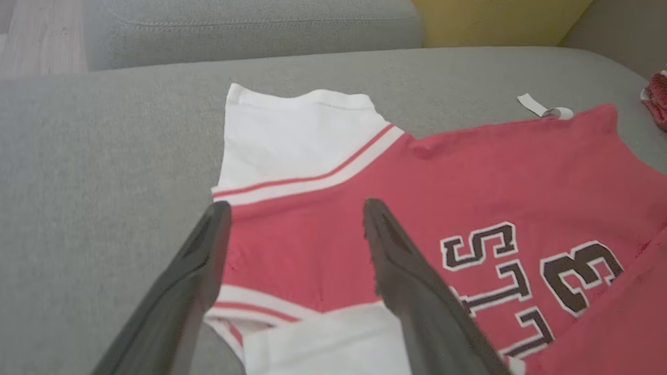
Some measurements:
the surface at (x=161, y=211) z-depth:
0.202 meters
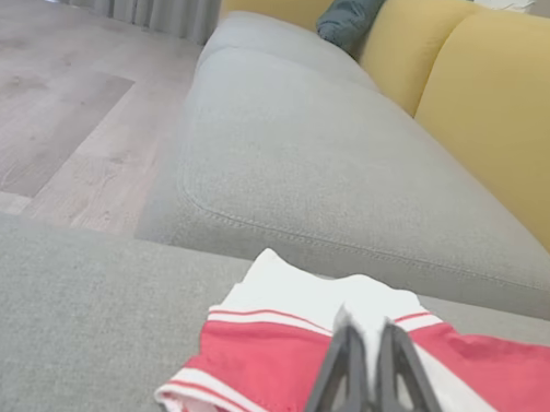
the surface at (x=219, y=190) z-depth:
0.614 meters
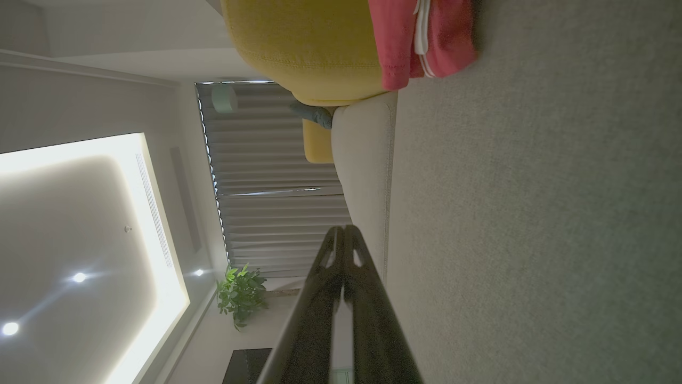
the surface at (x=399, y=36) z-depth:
0.183 meters
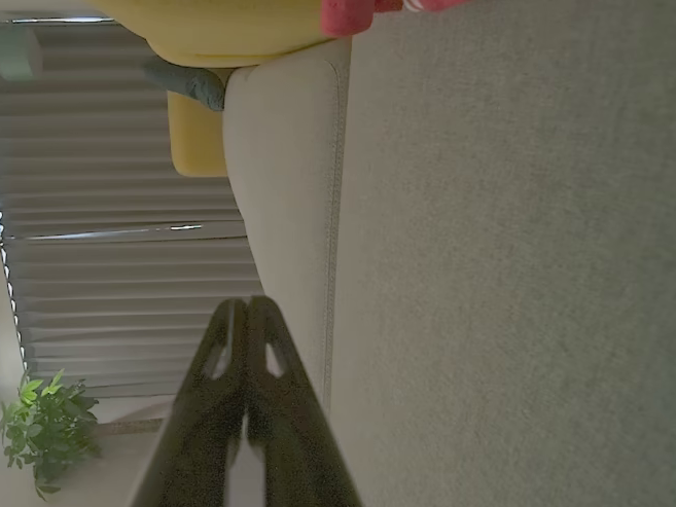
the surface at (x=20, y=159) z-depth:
3.436 meters
